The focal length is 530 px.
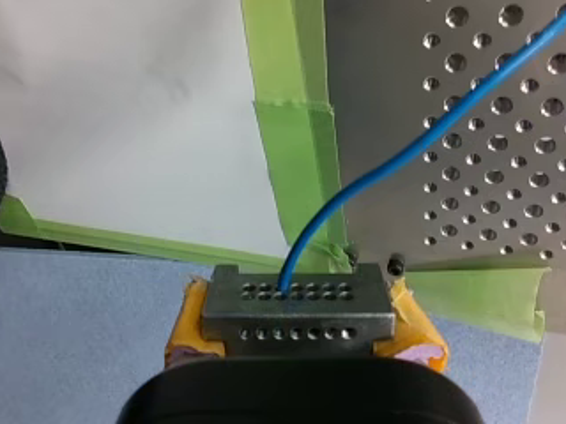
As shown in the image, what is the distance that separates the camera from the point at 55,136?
0.375 metres

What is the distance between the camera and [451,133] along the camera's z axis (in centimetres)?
25.8

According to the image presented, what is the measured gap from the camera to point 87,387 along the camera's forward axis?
0.549 metres

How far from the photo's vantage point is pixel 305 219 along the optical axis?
33.8 cm

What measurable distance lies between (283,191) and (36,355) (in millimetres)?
365

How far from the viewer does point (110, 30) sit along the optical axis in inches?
11.50

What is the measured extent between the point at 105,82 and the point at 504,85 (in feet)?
0.725

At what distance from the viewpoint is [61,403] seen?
0.574m

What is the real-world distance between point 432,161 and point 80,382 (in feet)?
1.454

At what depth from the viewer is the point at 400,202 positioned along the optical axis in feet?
0.980

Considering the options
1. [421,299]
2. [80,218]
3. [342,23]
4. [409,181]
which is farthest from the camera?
[80,218]

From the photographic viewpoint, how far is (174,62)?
289 millimetres

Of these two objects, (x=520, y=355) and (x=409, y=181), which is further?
(x=520, y=355)

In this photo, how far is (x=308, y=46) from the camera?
0.829 feet

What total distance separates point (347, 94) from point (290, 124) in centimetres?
3.9

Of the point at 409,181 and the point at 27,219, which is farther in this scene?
the point at 27,219

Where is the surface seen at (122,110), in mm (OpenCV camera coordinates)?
(-98, -62, 331)

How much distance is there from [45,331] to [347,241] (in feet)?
1.118

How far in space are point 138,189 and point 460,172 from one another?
0.222 metres

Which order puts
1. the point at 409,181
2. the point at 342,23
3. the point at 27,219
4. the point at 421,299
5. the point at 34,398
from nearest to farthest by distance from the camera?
the point at 342,23 < the point at 409,181 < the point at 421,299 < the point at 27,219 < the point at 34,398

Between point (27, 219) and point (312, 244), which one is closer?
point (312, 244)

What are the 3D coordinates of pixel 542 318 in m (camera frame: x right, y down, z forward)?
(0.158, 0.065, 0.323)

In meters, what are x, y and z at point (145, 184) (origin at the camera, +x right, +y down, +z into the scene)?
(-0.096, -0.019, 0.373)
